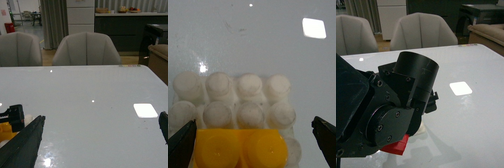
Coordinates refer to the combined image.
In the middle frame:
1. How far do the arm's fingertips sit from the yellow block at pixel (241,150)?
Approx. 2.3 cm
